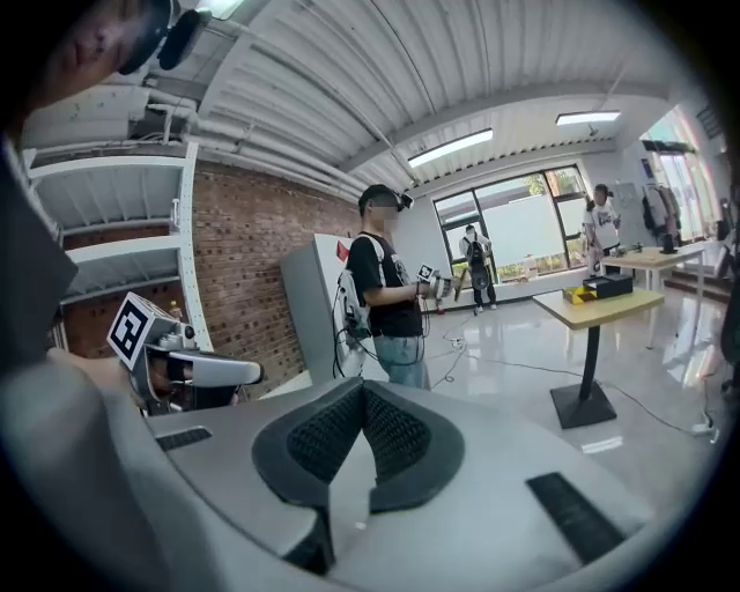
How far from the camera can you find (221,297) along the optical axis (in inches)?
40.54

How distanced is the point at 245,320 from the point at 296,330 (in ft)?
1.410

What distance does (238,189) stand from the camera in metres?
1.165

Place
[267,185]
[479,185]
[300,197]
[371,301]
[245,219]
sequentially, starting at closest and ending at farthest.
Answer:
[371,301]
[245,219]
[267,185]
[300,197]
[479,185]

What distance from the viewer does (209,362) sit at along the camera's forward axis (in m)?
0.130

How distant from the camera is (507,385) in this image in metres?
1.034

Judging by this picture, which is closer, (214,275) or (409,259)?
(214,275)

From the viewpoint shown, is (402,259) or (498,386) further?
(402,259)

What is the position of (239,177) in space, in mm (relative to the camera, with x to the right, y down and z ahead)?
(-1137, -1066, 1166)

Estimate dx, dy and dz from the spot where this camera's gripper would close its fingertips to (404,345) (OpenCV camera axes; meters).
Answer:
(0.161, 0.151, 0.616)

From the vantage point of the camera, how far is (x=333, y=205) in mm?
2228

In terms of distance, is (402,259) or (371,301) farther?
(402,259)

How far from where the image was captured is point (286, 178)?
1.590 m

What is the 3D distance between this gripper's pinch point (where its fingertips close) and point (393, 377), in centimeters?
71.9

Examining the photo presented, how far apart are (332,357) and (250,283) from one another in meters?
0.870

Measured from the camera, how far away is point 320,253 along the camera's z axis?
1149 mm

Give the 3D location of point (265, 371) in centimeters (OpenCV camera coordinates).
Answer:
(-82.5, 60.0, 122.9)

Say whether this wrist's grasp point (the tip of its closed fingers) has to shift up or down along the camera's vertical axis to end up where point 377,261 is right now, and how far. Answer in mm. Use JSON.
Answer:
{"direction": "up", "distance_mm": 202}

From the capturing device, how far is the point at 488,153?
2079mm

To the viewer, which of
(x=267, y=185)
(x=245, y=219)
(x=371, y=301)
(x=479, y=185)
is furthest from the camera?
(x=479, y=185)

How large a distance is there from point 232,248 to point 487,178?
4.060 m

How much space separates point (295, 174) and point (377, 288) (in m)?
1.678

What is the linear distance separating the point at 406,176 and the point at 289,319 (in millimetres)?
2951

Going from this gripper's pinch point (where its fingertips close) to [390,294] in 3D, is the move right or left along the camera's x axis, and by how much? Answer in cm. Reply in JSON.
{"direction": "right", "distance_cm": 9.8}

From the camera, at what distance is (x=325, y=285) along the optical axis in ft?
3.801

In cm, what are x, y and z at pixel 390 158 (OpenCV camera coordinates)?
(32.1, -199.1, 212.4)

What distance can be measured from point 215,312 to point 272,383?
2.346 ft
